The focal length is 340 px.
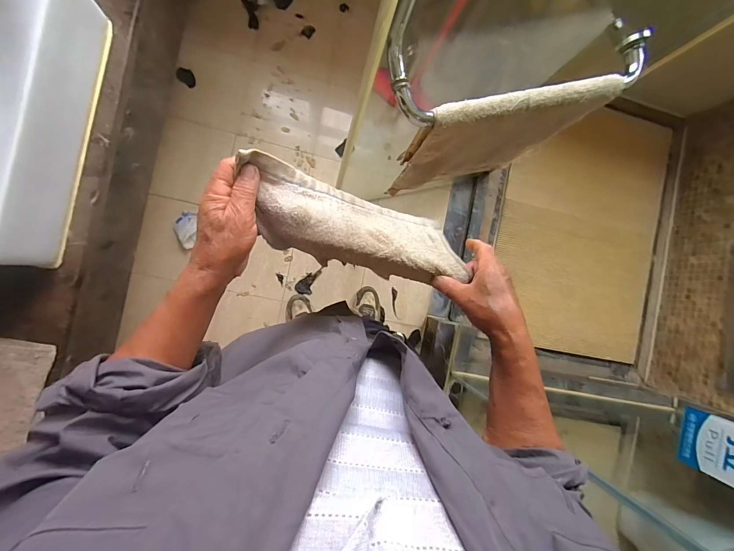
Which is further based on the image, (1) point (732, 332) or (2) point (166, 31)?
(1) point (732, 332)

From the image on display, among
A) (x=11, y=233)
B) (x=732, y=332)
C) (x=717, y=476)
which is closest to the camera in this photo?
(x=717, y=476)

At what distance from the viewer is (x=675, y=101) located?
59.50 inches

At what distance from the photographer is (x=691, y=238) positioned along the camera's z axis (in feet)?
4.780

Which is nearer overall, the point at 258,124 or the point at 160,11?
the point at 160,11

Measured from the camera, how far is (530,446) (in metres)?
0.391

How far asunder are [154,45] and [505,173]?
131.0cm

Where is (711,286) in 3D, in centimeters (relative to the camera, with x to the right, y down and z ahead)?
(141.6, 4.6, 138.7)

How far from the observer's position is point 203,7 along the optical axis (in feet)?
4.543

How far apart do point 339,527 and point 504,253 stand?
1.586 meters

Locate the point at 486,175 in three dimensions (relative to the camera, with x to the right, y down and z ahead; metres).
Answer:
(0.516, -0.432, 1.457)

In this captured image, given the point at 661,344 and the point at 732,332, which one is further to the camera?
the point at 661,344

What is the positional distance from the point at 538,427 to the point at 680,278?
163.4cm

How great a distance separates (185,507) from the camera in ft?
0.536

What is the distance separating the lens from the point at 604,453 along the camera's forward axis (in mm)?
1634

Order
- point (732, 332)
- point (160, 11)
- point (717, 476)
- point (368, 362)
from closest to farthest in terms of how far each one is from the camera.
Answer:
point (368, 362) → point (717, 476) → point (160, 11) → point (732, 332)

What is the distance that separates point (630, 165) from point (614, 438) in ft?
4.164

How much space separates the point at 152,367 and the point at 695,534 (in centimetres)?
218.3

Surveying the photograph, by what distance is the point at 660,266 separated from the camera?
1.565 metres

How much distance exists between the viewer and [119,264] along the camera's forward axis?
2.674 feet

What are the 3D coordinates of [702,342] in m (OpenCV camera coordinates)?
(1.403, 0.281, 1.411)

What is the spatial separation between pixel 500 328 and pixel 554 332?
1402mm

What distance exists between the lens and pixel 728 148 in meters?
1.378
